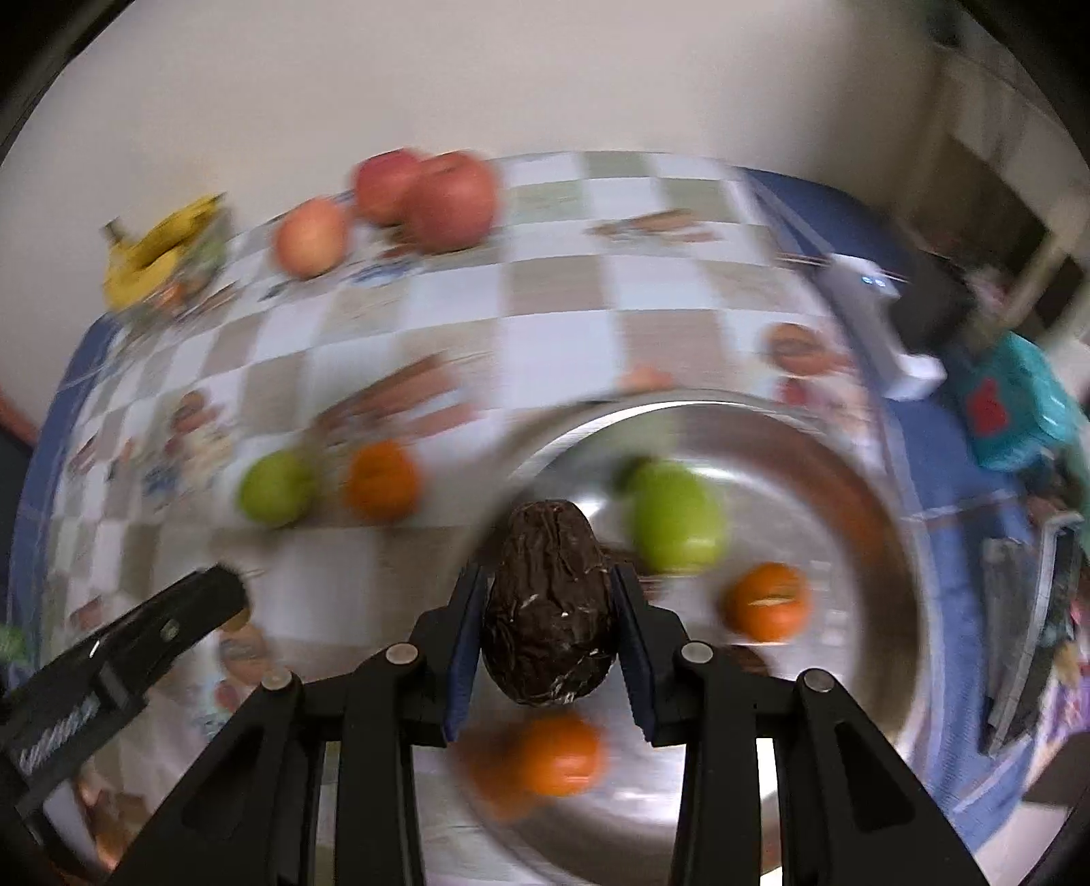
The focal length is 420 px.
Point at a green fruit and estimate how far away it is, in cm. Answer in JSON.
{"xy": [679, 524], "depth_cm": 15.6}
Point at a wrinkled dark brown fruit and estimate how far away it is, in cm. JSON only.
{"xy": [546, 629], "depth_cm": 9.2}
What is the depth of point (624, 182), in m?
0.302
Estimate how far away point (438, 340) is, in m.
0.235
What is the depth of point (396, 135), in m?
0.304
